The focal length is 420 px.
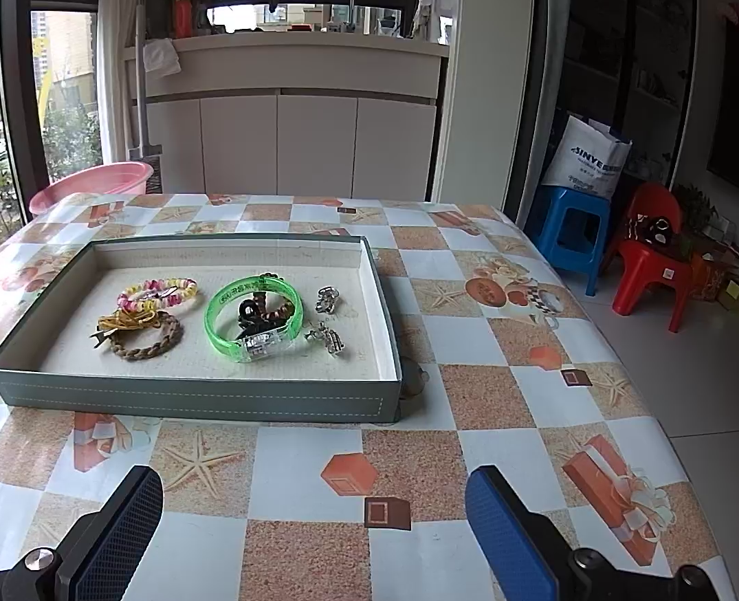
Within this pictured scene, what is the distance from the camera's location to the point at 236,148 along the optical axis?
1.487 metres

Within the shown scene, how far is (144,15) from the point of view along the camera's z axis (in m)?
1.163

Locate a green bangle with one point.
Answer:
[254,319]

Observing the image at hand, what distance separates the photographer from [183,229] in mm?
487

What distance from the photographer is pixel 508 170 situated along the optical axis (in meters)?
1.470

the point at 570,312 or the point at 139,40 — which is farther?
the point at 139,40

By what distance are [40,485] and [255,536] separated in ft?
0.458

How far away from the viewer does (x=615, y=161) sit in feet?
4.581

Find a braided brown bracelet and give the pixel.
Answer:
(148, 338)

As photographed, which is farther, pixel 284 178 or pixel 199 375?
pixel 284 178

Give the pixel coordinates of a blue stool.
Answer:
(571, 232)

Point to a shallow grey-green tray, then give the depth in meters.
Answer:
(194, 396), 0.232 meters

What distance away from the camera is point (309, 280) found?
40.1 cm

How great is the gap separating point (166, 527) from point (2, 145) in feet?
4.435

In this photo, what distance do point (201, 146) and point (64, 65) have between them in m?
0.647

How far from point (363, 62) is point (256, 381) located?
4.685 feet

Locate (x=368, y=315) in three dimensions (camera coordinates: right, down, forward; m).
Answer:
(-0.001, 0.013, 0.364)

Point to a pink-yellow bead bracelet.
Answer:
(157, 289)

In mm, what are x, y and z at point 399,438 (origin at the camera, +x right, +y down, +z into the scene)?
(20, 85, 255)

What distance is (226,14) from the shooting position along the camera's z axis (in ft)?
5.081

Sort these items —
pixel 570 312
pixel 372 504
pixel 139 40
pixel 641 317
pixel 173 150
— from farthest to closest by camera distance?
pixel 641 317
pixel 173 150
pixel 139 40
pixel 570 312
pixel 372 504

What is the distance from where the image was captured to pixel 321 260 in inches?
16.78
